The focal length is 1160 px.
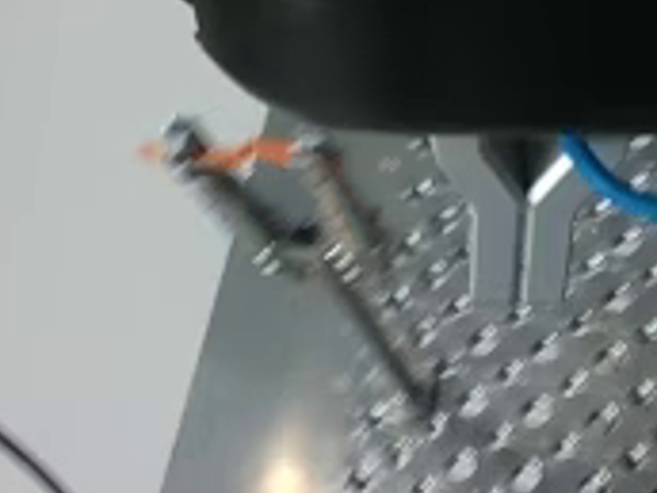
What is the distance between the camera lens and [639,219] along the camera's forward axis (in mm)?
365

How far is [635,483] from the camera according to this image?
333mm

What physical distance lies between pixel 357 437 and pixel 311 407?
0.018 meters

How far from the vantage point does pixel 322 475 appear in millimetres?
358

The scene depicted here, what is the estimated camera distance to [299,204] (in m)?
0.399

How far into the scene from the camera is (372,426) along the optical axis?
1.181 ft

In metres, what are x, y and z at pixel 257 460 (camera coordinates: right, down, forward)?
(-0.022, 0.066, 0.365)

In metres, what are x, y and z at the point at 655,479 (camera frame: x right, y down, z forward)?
(0.095, 0.068, 0.332)

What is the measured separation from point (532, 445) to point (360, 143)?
123mm

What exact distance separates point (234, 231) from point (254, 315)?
13.9 cm

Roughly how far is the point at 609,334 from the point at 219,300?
129 millimetres

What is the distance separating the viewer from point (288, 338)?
0.379m

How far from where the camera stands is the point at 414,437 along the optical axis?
13.97 inches

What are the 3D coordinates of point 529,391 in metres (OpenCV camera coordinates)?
(0.061, 0.044, 0.351)

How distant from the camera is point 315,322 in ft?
1.243

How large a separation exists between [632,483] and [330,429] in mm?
93

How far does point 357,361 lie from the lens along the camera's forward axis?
1.213 feet
